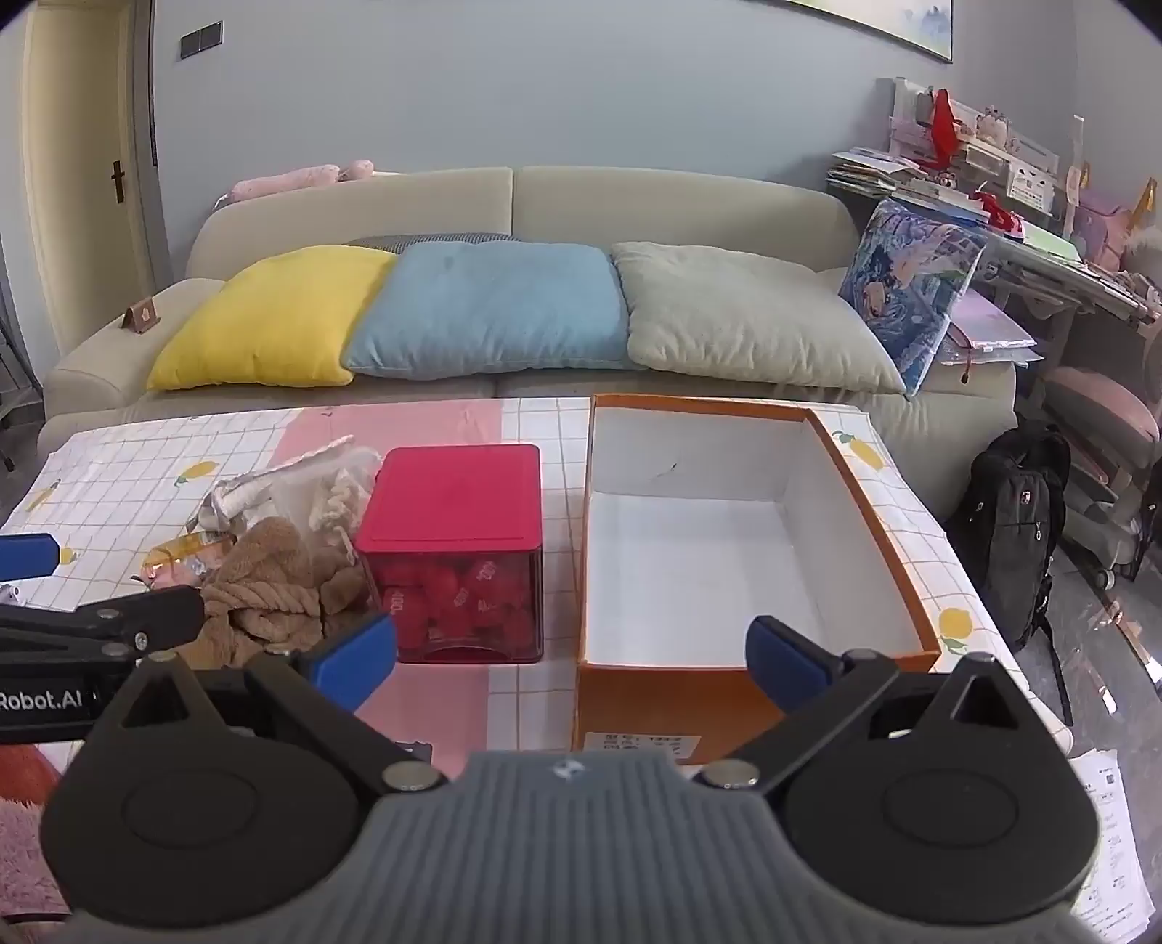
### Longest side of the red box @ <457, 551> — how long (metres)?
0.163 m

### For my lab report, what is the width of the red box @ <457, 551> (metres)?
0.114 m

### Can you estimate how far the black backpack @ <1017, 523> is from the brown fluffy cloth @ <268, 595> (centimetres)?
107.0 cm

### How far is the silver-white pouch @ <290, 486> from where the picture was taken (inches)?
15.8 in

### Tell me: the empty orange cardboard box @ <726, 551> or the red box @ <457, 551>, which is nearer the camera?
the red box

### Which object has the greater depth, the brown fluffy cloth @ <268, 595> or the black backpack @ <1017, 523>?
the black backpack

